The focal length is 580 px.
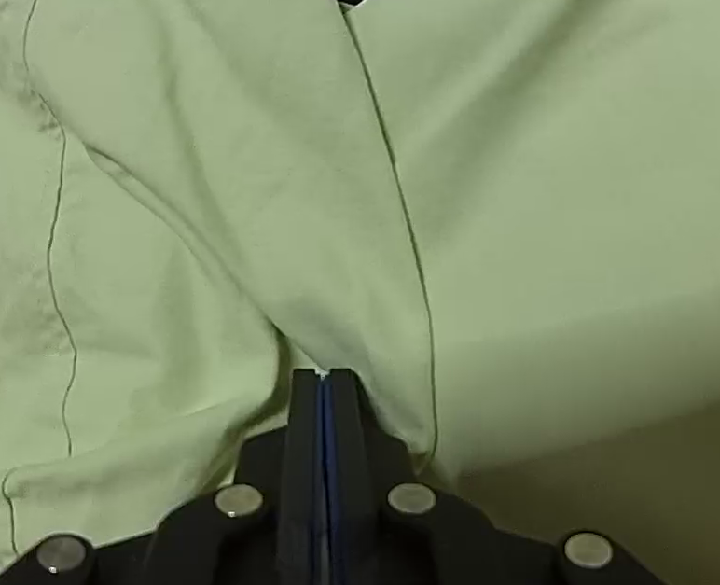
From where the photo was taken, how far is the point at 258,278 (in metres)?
0.113

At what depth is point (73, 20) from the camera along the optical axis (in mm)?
136

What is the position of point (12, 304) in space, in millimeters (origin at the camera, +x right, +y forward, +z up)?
(-97, 140, -5)

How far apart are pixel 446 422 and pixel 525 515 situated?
23 millimetres

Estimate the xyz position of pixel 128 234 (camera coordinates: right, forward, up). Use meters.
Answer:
(-0.056, 0.129, 0.013)

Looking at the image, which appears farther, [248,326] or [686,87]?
[248,326]

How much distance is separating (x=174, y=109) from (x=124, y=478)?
0.281ft

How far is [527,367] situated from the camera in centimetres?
9.7

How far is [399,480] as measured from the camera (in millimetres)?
88

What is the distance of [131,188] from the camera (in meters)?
0.129

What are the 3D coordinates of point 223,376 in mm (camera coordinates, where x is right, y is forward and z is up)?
(-29, 118, -18)

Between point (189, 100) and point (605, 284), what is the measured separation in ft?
0.315

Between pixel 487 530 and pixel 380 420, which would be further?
pixel 380 420

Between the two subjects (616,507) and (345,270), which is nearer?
(616,507)

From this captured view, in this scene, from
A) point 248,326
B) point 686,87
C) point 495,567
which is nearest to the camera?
point 495,567

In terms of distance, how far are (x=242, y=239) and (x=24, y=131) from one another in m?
0.097

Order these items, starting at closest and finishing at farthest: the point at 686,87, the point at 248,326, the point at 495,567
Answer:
1. the point at 495,567
2. the point at 686,87
3. the point at 248,326

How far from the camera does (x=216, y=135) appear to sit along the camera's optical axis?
0.118 m

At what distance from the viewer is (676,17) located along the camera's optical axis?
8.9 cm

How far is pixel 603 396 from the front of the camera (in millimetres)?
90

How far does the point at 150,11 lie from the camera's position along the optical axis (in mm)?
127

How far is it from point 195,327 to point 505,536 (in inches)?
3.09

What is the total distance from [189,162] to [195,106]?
0.044 ft
